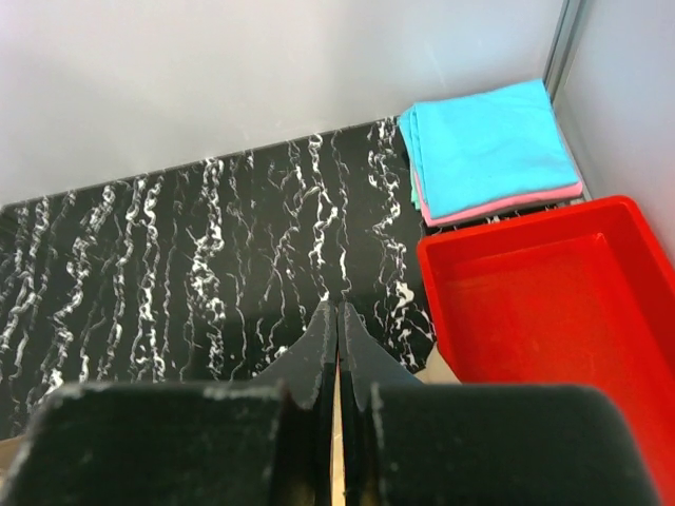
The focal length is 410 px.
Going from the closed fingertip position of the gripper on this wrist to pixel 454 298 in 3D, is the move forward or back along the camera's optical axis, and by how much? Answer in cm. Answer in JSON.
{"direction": "forward", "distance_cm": 45.9}

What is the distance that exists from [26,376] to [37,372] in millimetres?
21

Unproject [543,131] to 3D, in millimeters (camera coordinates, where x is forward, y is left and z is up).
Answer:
(628, -310, 194)

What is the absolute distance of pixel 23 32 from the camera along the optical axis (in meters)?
0.57

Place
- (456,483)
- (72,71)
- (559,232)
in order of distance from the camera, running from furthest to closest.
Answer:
(72,71)
(559,232)
(456,483)

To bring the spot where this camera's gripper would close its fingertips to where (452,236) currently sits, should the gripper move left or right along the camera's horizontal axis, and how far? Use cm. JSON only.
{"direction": "right", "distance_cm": 15.4}

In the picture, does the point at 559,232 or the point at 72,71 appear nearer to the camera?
the point at 559,232

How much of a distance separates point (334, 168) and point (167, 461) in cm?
75.1

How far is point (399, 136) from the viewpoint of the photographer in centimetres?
76.0

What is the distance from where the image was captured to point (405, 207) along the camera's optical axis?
0.69 metres

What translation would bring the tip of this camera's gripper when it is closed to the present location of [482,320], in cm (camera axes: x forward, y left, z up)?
(43.7, -20.2, -7.1)

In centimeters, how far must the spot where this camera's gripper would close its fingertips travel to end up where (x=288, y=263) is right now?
55.5

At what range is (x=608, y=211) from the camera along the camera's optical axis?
1.813 feet

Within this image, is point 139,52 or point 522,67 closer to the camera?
point 139,52

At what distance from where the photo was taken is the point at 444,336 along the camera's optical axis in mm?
520

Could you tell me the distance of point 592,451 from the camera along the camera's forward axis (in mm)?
31

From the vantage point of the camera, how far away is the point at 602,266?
1.909 feet

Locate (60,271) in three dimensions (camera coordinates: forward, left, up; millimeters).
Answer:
(794, 546, -27)

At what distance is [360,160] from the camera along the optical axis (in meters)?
0.76

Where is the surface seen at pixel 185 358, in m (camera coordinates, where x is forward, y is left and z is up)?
(0.662, 0.252, -0.163)

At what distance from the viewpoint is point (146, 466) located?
0.100 feet

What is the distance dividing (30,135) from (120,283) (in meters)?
0.31

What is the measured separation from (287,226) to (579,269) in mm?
464

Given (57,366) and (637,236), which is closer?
(637,236)

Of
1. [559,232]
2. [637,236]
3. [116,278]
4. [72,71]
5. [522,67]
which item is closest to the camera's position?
[637,236]

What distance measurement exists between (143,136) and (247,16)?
1.062ft

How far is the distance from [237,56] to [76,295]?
52.2 cm
